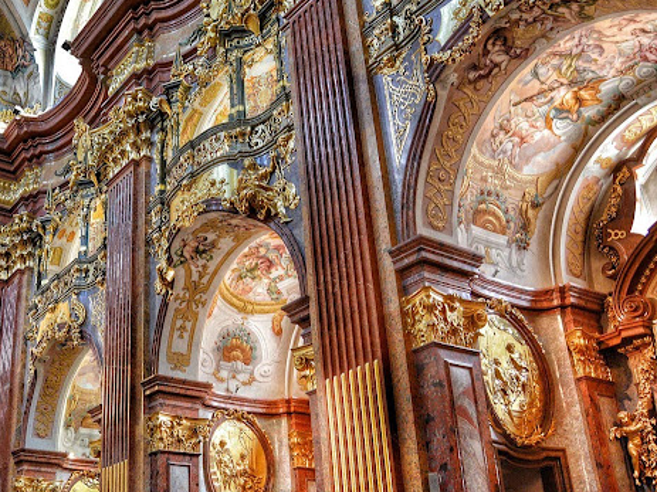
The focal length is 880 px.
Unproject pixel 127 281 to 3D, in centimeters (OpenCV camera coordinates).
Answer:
(-231, 41, 999)

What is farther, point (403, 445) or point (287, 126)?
point (287, 126)

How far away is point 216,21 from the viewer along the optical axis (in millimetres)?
9587

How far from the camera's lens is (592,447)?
771cm

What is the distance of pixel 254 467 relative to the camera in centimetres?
1038

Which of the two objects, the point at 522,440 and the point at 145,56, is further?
the point at 145,56

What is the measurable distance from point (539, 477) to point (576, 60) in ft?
11.3

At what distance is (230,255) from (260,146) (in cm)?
161

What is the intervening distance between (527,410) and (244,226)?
11.0ft

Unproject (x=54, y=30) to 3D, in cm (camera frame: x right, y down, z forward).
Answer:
(-465, -367, 1454)

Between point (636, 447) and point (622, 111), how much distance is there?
2863 millimetres

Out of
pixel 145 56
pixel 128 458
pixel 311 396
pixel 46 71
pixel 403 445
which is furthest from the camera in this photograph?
pixel 46 71

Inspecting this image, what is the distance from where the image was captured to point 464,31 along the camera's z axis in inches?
261

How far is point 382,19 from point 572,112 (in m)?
1.83

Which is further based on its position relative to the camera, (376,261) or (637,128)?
(637,128)

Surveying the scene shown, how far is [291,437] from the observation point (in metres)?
10.8

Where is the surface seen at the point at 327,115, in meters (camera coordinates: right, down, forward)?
(-0.01, -1.12, 7.55)

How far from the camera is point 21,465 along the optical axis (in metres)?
11.5

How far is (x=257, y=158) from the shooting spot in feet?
28.6

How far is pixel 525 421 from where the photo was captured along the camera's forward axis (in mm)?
7611

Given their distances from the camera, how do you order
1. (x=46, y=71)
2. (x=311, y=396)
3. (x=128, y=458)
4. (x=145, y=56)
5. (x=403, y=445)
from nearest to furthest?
1. (x=403, y=445)
2. (x=311, y=396)
3. (x=128, y=458)
4. (x=145, y=56)
5. (x=46, y=71)

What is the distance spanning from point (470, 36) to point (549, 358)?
10.1 feet

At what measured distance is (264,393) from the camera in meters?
10.8
